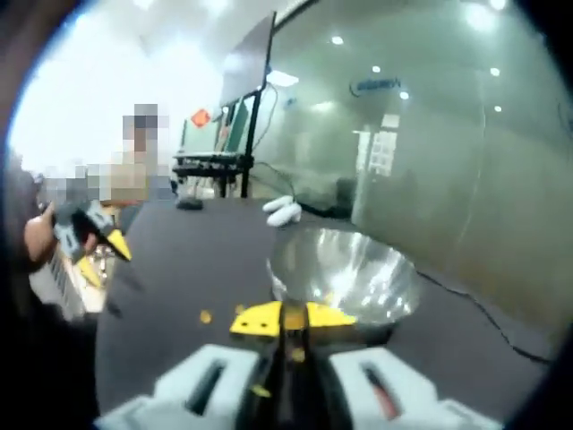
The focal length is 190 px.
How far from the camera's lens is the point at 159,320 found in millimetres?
170

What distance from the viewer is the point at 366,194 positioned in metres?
0.65

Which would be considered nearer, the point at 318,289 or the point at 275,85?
the point at 318,289

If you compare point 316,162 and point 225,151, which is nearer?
point 225,151

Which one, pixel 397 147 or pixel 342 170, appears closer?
pixel 397 147

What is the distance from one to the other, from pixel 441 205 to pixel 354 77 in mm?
602

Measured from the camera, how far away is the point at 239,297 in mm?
253

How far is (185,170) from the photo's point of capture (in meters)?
1.55

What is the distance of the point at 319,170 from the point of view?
2.828 feet

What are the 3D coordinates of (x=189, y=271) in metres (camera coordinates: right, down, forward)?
(-0.180, 0.095, 0.280)

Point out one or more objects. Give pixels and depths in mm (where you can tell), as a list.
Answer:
- bowl (345, 278): 272 mm
- QQ candy (293, 318)

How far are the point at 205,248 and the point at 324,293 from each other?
0.26 meters

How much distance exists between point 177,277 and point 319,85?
3.231 ft

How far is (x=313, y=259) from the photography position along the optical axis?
0.28 m

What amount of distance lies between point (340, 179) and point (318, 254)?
1.752 ft

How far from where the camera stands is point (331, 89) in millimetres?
717

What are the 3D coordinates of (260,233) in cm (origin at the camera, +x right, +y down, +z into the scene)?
(-8.4, 4.3, 48.2)

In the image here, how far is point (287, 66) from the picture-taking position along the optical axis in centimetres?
101.0
